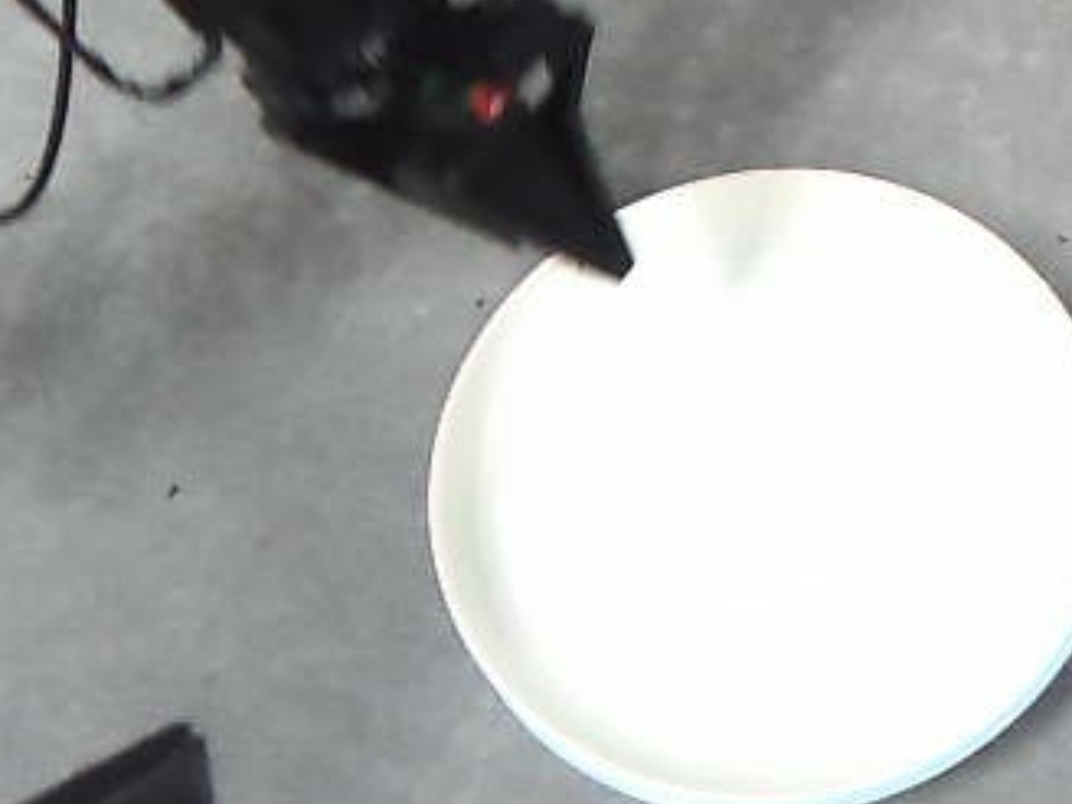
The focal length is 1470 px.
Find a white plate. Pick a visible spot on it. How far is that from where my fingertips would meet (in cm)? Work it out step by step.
Where the fingertips would meet: pixel (760, 767), depth ≈ 12.3 cm
White plate: pixel (776, 491), depth ≈ 46.0 cm
Ahead = object depth − fingertip depth = 46.0 − 12.3 = 33.7 cm
Right of the fingertips ≈ 0.8 cm
Down from the fingertips ≈ -0.5 cm
Total distance = √(ahead² + right² + down²) = √(33.7² + 0.8² + (-0.5)²) = 33.7 cm
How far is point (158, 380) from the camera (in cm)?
52.7
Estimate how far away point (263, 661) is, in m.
0.46
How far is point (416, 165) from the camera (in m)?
0.40
